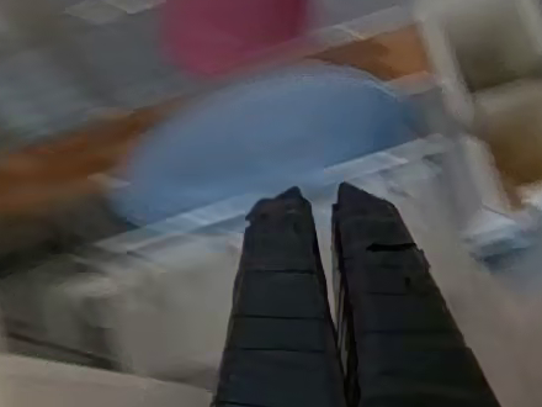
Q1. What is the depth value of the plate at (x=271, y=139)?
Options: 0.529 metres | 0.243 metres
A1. 0.529 metres

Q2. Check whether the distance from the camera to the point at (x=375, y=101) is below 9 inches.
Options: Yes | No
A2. No

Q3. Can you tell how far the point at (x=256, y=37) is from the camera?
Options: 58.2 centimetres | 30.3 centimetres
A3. 58.2 centimetres

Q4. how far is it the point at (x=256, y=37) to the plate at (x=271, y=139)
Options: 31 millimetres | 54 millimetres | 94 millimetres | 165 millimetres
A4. 94 millimetres

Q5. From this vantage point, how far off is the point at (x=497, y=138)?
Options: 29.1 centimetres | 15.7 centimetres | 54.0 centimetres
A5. 54.0 centimetres

